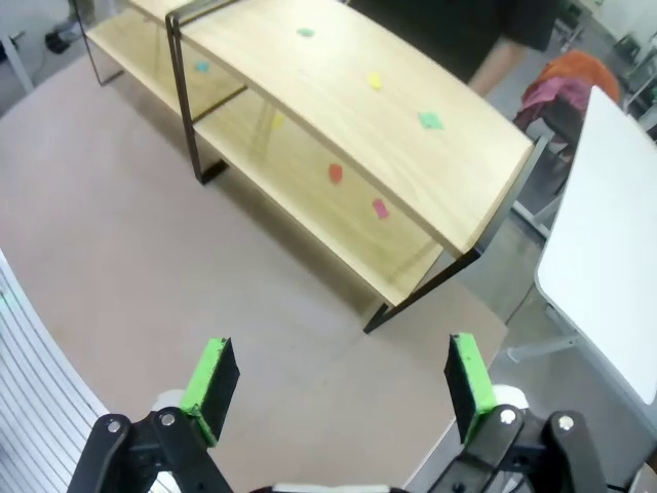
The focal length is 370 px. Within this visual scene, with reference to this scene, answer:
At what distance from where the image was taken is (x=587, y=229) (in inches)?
30.41

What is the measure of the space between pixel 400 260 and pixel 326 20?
1.070 ft

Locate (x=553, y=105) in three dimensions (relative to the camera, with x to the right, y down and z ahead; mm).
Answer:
(1240, -818, 1654)

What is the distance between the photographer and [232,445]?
0.506 meters

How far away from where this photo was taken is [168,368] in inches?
20.93

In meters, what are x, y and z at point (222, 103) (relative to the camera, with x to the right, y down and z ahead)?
(-0.167, -0.239, 0.536)

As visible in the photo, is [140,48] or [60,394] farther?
[140,48]

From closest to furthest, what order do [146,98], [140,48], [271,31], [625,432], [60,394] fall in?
[271,31], [60,394], [140,48], [146,98], [625,432]

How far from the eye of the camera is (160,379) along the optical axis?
52.2 cm

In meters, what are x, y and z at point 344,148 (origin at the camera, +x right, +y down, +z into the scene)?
(0.015, -0.094, 0.321)

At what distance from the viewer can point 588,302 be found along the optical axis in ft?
2.280

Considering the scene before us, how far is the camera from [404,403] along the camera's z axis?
1.885 feet

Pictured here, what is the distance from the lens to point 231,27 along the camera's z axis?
0.357 meters

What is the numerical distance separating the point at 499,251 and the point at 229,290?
1.436 meters

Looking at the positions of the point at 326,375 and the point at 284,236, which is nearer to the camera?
the point at 326,375

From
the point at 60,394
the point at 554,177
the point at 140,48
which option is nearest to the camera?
the point at 60,394

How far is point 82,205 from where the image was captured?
596 mm

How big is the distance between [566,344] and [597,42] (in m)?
4.735

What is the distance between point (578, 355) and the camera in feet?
4.909

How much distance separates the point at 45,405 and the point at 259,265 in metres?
0.483

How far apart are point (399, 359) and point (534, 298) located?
1.300 m

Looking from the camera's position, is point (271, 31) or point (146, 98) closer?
point (271, 31)
